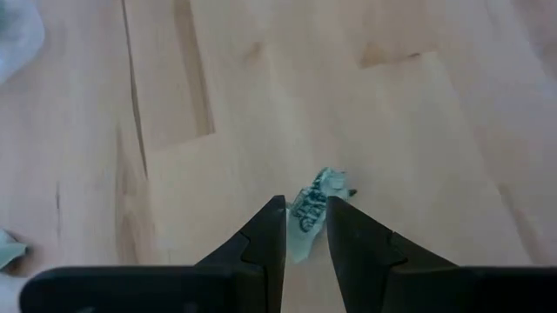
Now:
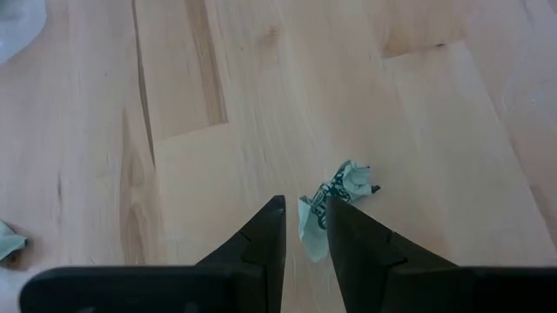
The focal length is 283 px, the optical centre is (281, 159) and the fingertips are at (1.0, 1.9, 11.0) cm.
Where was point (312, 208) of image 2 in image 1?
[293, 212]
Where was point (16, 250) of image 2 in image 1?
[17, 258]
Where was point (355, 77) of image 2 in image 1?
[334, 88]
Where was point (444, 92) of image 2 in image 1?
[418, 100]
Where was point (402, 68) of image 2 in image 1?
[379, 78]
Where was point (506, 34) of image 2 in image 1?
[475, 44]
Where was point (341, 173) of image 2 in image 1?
[319, 178]
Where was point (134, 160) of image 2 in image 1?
[127, 170]
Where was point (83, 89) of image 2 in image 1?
[80, 104]
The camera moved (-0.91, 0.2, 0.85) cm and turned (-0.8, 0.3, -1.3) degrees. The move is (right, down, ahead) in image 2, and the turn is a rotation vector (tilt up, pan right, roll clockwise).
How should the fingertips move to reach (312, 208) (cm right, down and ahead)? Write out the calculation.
Same point in image 1: (293, 212)
Lens distortion: small
Without the rotation = (293, 212) rotated by (0.8, -0.3, 1.3) degrees = (290, 208)
Shift in x = 290 − 312 = -22 px
Pixels from centre = 290 − 281 = 9 px
Depth = (focal length × move right − pixels from centre × move ahead) ÷ shift = (283 × (-0.91) − 9 × 0.85) ÷ (-22) = (-257.53 − 7.65) ÷ (-22) = -265.18 ÷ (-22) = 12.1 cm
Right of the camera = (x − centre x) × depth ÷ focal length = (312 − 281) × 12.1 ÷ 283 = 1.3 cm
Down from the camera = (y − centre y) × depth ÷ focal length = (208 − 159) × 12.1 ÷ 283 = 2.1 cm
From the fingertips = (right, down, depth) − fingertips = (1.3, 2.1, 12.1) − (1.0, 1.9, 11.0) = (0.3, 0.2, 1.1) cm
Would the fingertips close on that exact spot? maybe
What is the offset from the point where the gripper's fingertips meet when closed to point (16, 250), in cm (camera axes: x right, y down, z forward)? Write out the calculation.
Same point in image 1: (17, 258)
Lens distortion: small
Without the rotation = (17, 258) rotated by (0.8, -0.3, 1.3) degrees = (13, 248)
Shift in x = 13 − 16 = -3 px, too small to triangulate
Estimated depth ≈ 14.8 cm
Right of the camera ≈ -14.0 cm
Down from the camera ≈ 4.9 cm
From the fingertips = (right, down, depth) − fingertips = (-14.0, 4.9, 14.8) − (1.0, 1.9, 11.0) = (-15.0, 3.0, 3.8) cm
Would the fingertips close on that exact spot? no
